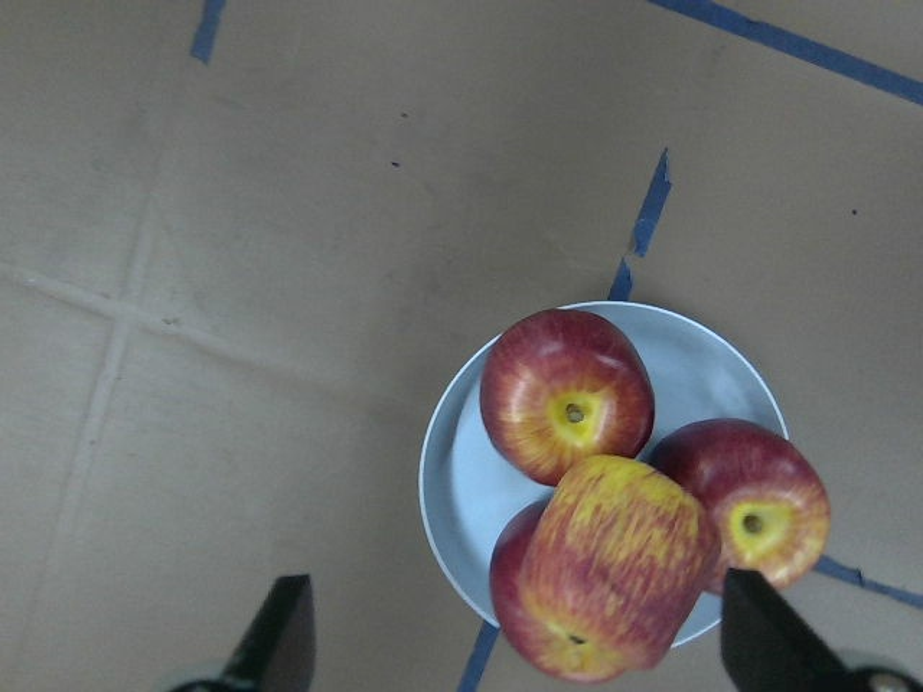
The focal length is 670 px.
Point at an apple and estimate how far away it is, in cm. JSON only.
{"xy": [566, 385], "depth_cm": 26.9}
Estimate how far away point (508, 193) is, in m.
0.330
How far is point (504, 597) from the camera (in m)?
0.300
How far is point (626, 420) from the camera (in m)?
0.272
